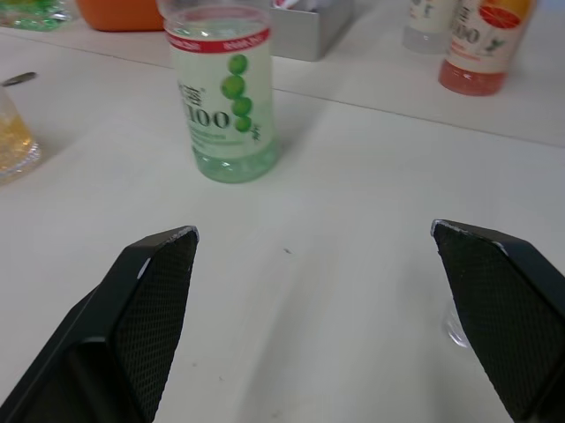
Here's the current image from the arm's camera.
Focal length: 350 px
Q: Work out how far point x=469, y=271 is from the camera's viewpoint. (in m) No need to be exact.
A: 0.08
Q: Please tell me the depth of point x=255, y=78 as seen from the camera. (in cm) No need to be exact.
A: 21
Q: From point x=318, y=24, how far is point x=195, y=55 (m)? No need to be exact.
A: 0.23
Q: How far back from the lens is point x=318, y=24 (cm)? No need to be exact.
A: 37
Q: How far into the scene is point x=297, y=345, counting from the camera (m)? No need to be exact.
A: 0.17
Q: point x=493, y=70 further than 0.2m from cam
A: yes
